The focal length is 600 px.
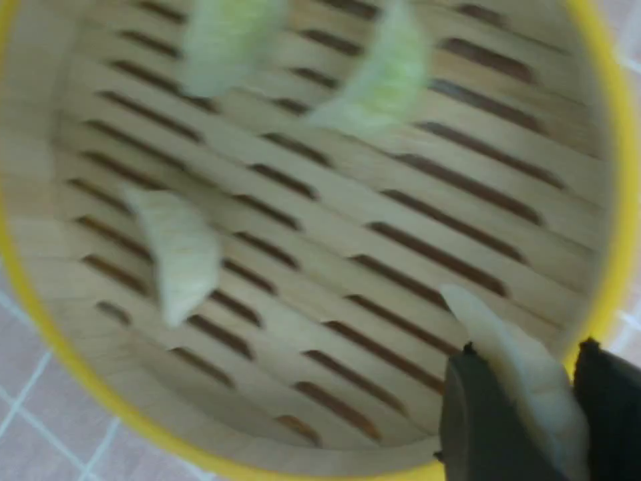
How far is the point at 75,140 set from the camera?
0.875ft

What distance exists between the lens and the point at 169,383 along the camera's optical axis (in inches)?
10.06

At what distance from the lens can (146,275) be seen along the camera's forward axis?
0.858 ft

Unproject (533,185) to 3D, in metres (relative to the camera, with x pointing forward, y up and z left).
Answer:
(0.216, 0.019, -0.074)

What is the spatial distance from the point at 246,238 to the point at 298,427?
0.079 m

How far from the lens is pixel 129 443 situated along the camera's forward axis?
0.910 ft

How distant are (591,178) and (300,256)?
108 mm

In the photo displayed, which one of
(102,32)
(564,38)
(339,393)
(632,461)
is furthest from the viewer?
(102,32)

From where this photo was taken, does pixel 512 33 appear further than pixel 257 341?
No

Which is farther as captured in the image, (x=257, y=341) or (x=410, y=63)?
(x=257, y=341)

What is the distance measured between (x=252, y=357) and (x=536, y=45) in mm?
159

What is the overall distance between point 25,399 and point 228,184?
15.4cm

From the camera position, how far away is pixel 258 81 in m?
0.247

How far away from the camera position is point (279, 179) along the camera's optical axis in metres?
0.247

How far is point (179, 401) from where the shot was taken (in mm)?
251

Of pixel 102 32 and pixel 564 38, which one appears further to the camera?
pixel 102 32

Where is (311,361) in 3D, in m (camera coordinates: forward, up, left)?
(0.240, -0.048, 0.004)

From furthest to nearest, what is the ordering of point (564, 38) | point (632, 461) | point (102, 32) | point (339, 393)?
point (102, 32) > point (339, 393) > point (564, 38) > point (632, 461)

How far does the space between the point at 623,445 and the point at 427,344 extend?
0.137 meters

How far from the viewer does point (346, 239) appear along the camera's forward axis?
0.778 ft

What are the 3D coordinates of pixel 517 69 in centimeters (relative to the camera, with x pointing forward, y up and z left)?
(21.9, 6.0, -6.9)

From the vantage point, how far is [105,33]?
267mm

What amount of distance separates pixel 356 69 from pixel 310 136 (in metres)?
0.031
